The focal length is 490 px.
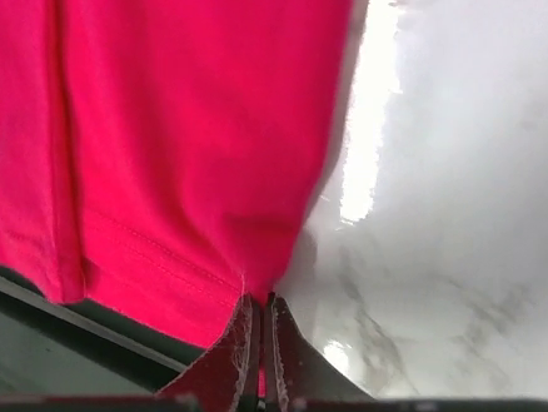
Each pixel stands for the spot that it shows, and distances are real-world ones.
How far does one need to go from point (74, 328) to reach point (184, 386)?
16.6 centimetres

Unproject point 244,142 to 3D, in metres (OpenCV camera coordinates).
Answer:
(-0.008, -0.018, 0.138)

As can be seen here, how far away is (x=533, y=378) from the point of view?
4.72 inches

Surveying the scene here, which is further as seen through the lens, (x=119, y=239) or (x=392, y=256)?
(x=119, y=239)

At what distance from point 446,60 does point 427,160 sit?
0.075 feet

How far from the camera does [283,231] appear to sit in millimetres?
143

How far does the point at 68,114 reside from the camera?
0.173 meters

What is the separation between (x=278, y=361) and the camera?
92mm

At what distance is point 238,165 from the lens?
0.463 ft

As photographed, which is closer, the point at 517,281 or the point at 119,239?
the point at 517,281

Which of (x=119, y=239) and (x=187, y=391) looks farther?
(x=119, y=239)

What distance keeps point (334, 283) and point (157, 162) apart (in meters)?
0.066

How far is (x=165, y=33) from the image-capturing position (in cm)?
14.3

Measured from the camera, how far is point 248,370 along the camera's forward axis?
3.45 inches

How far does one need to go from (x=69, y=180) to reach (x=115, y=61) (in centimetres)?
5.2

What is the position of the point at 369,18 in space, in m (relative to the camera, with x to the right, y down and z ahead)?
(0.022, -0.044, 0.117)

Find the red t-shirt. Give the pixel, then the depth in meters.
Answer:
(160, 99), 0.149 meters

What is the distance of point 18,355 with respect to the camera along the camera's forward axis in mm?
249
